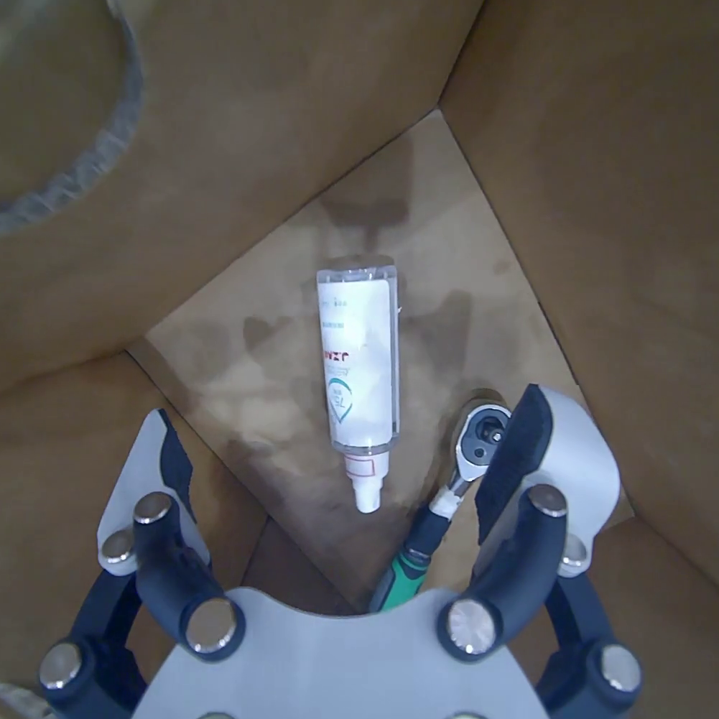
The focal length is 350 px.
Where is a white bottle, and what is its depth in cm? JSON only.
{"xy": [359, 322], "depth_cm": 16.8}
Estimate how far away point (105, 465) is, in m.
0.162
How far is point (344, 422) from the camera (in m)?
0.188
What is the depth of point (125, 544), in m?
0.076
